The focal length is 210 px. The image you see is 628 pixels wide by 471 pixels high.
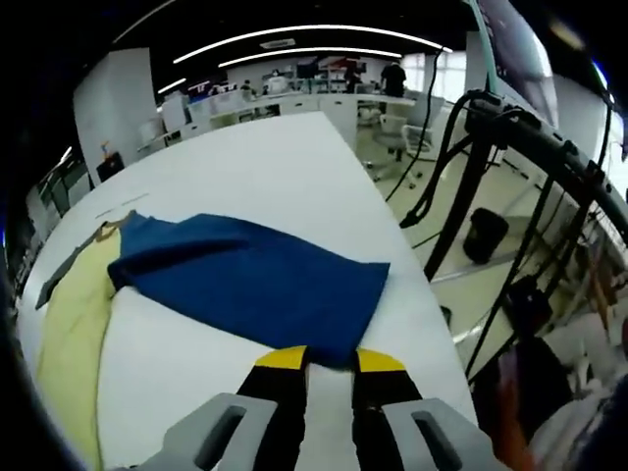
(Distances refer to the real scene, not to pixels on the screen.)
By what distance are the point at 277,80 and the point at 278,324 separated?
6.038m

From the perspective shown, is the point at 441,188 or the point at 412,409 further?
the point at 441,188

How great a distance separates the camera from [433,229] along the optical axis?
1.443 metres

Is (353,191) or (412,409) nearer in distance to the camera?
(412,409)

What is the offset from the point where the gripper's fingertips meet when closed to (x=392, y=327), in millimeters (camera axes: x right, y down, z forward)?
(38, 0, 13)

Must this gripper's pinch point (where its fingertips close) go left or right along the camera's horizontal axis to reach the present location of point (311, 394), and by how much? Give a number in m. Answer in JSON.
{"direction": "left", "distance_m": 0.020}

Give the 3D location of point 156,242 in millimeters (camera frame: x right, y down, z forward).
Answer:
(-208, -12, 193)

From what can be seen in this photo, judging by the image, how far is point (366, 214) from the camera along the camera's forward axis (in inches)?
9.23

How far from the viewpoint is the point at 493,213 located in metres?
1.060

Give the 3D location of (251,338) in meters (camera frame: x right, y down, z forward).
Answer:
(-0.054, 0.063, 0.137)

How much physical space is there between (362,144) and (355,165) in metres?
2.703

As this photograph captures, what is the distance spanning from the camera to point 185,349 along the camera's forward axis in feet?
0.418

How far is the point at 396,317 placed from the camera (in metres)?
0.146

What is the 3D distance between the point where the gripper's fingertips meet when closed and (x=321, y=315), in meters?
0.025

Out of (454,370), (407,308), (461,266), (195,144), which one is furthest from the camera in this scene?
(461,266)

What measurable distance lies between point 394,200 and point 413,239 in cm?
45.3

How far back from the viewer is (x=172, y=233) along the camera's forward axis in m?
0.209

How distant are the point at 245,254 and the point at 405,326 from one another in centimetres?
15.5

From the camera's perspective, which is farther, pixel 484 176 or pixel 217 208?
pixel 484 176

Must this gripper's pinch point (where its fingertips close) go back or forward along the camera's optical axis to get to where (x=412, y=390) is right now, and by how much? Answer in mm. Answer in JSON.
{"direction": "back", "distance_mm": 63}

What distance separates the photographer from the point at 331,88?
13.199 ft

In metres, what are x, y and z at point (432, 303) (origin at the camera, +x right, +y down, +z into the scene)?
(0.087, 0.042, 0.150)

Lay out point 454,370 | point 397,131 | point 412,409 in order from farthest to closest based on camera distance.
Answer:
point 397,131
point 454,370
point 412,409

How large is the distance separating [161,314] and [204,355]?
7.2 cm

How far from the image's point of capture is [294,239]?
19.8 cm

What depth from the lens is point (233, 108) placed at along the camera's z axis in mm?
1709

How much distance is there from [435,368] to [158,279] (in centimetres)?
26.8
